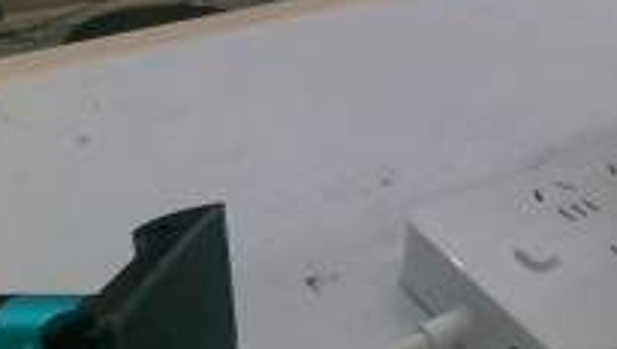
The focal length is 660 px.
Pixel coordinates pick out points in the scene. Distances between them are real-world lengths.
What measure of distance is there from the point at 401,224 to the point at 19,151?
0.18 meters

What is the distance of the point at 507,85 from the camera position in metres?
0.39

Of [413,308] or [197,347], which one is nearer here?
[197,347]

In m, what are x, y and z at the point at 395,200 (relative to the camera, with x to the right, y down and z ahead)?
(0.039, 0.012, 0.290)

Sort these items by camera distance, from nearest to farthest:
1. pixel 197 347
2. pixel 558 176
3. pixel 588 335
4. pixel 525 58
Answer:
pixel 197 347
pixel 588 335
pixel 558 176
pixel 525 58

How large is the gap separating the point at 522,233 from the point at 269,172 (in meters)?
0.13

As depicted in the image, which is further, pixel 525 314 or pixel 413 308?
pixel 413 308

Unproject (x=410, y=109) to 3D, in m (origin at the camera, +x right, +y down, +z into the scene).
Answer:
(0.058, -0.036, 0.365)

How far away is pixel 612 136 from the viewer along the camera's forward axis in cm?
33.9

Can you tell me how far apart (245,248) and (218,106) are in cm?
12.8

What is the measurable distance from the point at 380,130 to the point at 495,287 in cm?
16.2

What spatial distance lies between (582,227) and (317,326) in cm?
10.0

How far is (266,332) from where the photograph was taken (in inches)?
8.78

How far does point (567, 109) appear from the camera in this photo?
0.37 m

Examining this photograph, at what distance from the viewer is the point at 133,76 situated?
40.4cm

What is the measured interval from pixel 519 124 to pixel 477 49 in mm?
110

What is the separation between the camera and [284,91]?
38.5cm

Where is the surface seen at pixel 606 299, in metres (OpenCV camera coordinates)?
(0.092, 0.038, 0.189)

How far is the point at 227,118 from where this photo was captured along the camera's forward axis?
35.9 centimetres

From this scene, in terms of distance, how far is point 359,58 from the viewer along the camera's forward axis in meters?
0.43

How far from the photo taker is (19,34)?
7.389 feet

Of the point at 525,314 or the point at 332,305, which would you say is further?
the point at 332,305

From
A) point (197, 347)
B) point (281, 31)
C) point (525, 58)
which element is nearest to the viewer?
point (197, 347)
